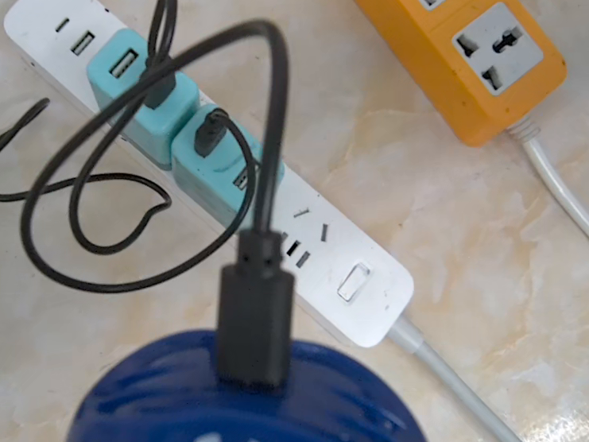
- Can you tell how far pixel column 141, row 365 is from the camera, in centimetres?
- 7.3 cm
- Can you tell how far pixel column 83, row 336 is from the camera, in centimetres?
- 24.4 cm
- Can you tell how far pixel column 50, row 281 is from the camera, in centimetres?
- 24.5 cm
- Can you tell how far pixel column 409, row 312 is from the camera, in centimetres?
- 27.0 cm
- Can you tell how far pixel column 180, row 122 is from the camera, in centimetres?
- 19.6 cm
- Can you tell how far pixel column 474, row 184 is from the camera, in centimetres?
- 28.6 cm
